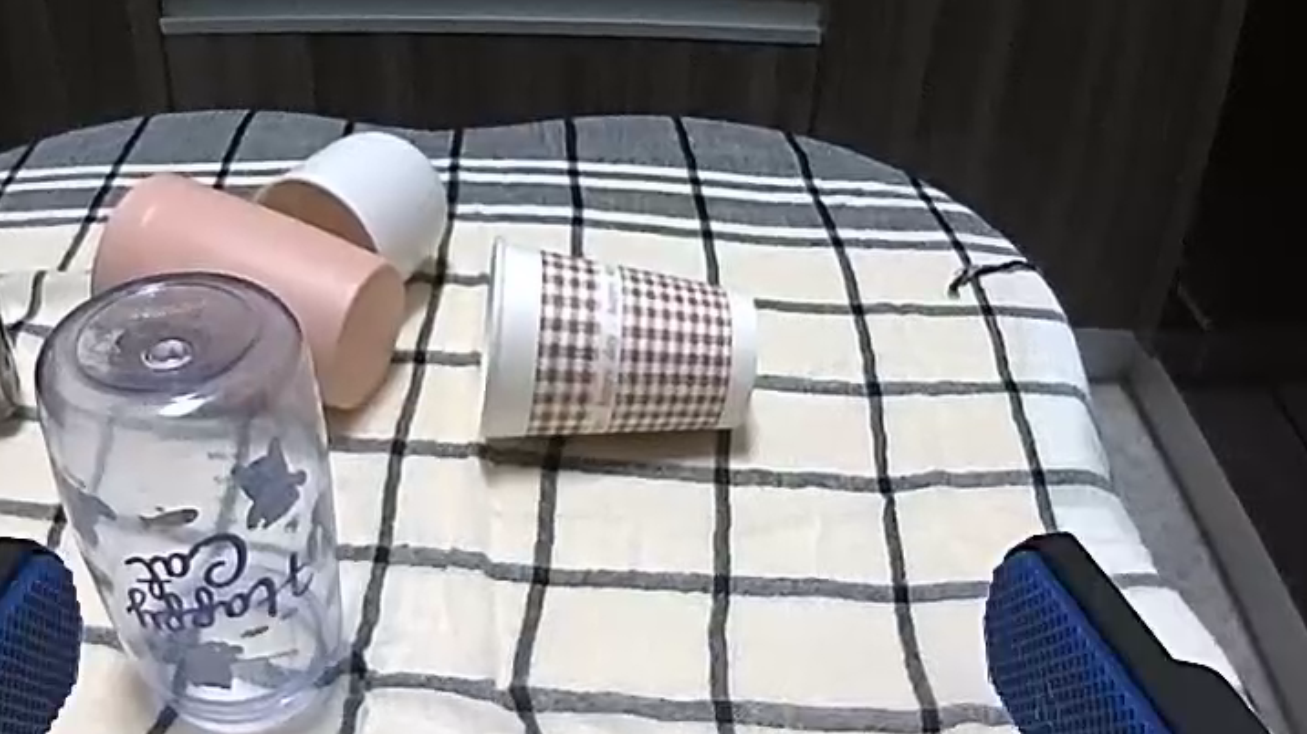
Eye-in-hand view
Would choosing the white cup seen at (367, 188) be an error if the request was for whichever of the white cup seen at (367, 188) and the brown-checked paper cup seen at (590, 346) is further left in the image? No.
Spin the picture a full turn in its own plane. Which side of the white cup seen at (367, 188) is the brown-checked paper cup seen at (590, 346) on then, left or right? Right.
